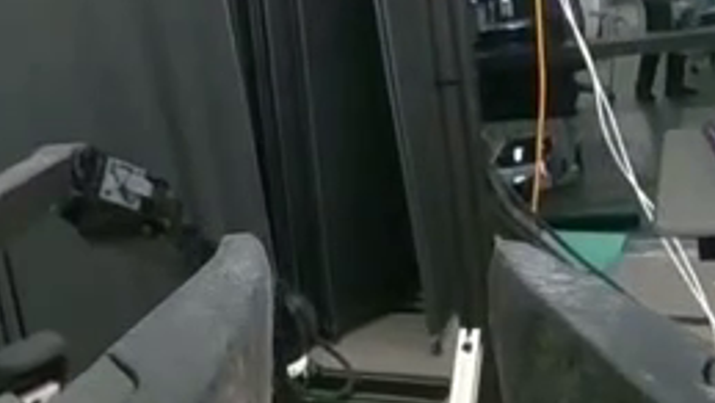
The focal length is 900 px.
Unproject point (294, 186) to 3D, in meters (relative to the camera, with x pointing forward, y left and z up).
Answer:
(3.162, 0.229, 0.059)

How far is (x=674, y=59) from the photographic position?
383.0 centimetres

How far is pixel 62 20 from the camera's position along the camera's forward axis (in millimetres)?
2526

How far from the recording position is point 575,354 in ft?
0.27

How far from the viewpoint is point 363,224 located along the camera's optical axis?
3.35 metres

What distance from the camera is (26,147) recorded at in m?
2.49

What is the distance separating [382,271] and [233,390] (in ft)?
11.06

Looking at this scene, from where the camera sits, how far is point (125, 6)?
2.67m

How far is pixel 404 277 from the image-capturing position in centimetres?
351.2

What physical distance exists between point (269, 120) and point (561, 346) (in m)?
3.04

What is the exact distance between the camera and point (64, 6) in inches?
99.58

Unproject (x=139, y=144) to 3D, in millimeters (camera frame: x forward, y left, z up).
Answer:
(2728, 680, 178)

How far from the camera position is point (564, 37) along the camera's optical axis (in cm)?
380.5

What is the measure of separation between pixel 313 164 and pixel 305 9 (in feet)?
1.79

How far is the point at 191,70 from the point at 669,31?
2160 mm

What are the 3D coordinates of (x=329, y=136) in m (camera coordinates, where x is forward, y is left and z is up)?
(3.211, 0.104, 0.238)

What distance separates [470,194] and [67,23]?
2.01 metres
